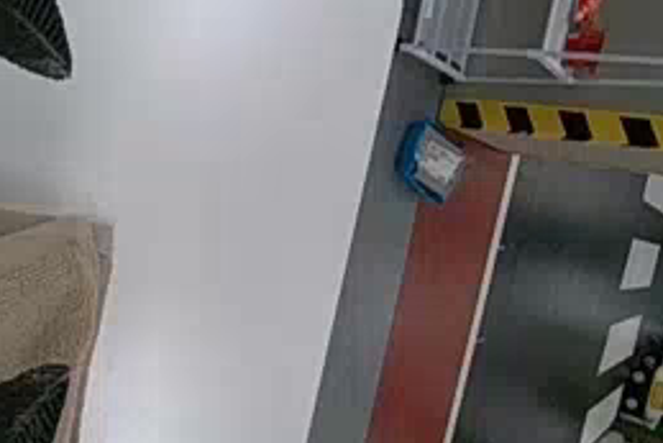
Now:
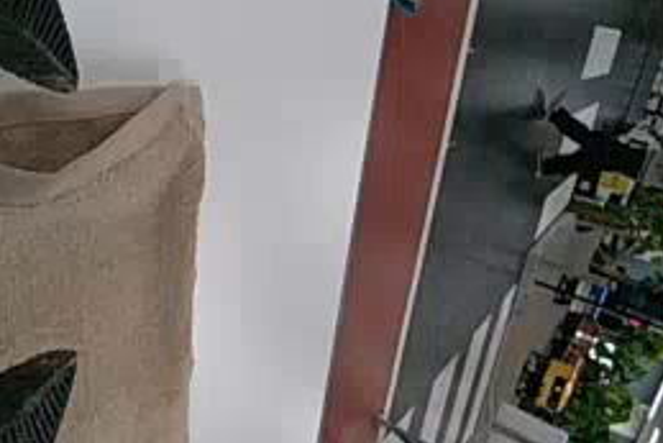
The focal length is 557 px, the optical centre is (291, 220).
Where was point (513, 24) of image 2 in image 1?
[545, 228]
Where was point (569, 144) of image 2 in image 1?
[611, 356]
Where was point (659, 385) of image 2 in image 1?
out of view
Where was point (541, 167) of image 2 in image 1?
[581, 377]
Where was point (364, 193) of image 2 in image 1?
[382, 382]
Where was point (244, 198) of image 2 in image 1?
[164, 360]
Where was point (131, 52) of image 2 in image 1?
[30, 176]
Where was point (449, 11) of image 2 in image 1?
[479, 208]
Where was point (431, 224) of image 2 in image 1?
[456, 425]
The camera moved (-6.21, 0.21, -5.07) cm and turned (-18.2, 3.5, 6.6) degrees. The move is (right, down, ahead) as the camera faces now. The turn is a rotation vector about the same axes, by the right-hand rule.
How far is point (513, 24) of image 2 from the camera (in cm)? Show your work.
Same point in image 1: (545, 228)
Lens distortion: small
Without the rotation = (545, 228) rotated by (18.2, -3.5, -6.6) degrees = (506, 19)
Disparity in x = 506 - 513 = -7 px, too small to triangulate
Depth: about 341.6 cm
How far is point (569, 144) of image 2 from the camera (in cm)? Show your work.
Same point in image 1: (611, 356)
Lens distortion: small
Without the rotation = (611, 356) rotated by (18.2, -3.5, -6.6) degrees = (565, 141)
Disparity in x = 565 - 569 = -4 px, too small to triangulate
Depth: about 640.0 cm
